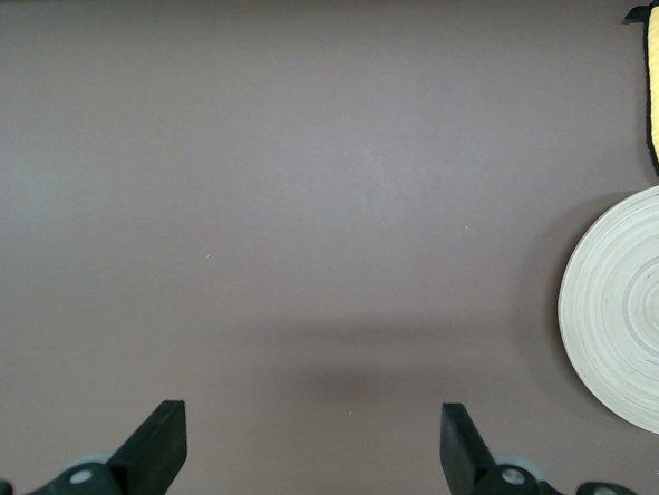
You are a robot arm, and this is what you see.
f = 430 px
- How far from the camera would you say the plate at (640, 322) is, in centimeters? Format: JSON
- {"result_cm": 50.5}
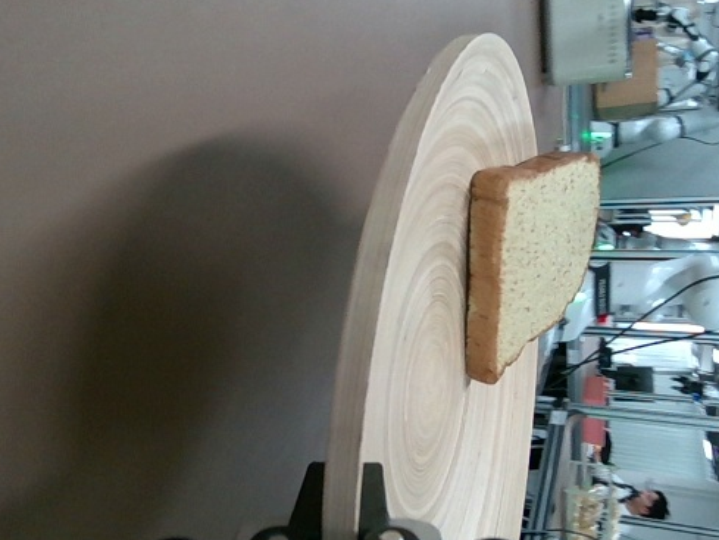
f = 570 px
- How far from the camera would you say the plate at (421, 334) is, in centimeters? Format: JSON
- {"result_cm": 21.0}
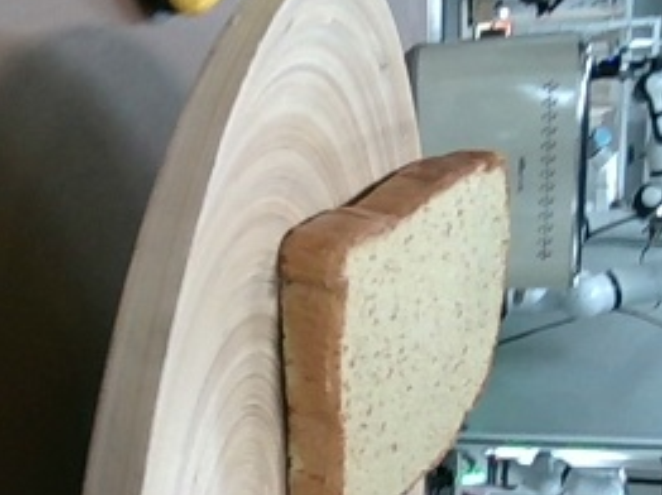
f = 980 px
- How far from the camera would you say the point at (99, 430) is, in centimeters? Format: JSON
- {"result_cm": 12.1}
